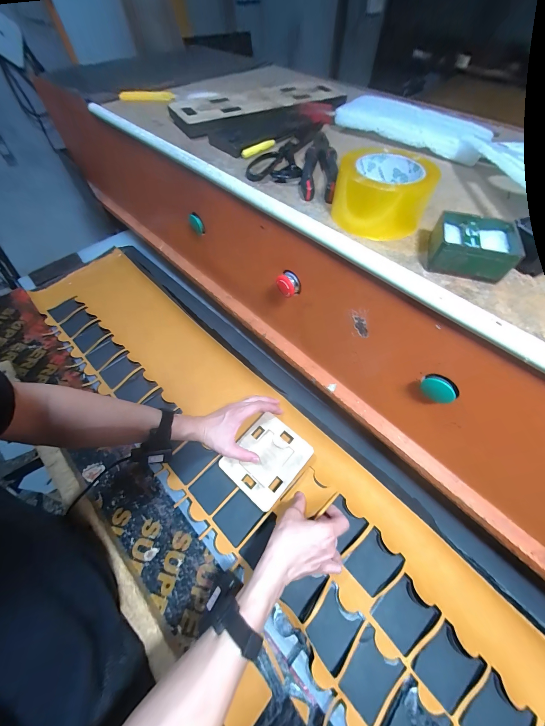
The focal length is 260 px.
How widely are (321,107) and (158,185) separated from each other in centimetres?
39.1

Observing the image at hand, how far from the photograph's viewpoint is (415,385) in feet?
1.212

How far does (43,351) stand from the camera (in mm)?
701

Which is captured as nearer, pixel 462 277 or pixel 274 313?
pixel 462 277

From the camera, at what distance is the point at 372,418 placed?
475 mm

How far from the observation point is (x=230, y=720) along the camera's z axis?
359 mm

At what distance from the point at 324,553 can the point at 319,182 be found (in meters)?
0.562

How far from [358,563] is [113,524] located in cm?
45.0

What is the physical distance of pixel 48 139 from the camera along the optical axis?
1.344 meters

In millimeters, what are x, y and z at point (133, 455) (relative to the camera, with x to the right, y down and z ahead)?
(-252, 168, 479)

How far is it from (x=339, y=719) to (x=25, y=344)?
98.8cm

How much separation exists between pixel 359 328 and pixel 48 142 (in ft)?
6.286

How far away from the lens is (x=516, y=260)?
25.9cm

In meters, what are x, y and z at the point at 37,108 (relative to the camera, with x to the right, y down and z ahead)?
(-1.110, -1.203, 1.251)

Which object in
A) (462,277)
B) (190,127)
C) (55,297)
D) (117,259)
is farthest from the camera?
(117,259)

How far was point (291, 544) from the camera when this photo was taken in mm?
377

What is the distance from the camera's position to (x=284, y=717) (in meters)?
0.365

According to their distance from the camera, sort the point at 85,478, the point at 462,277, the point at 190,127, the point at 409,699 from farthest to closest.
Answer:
the point at 85,478
the point at 190,127
the point at 409,699
the point at 462,277

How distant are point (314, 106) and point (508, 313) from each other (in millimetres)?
576

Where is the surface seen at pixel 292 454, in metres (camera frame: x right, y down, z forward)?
(0.039, 0.177, 0.510)

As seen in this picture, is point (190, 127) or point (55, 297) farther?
point (55, 297)

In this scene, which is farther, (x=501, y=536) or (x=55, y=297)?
(x=55, y=297)

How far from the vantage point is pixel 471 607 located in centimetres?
40.3
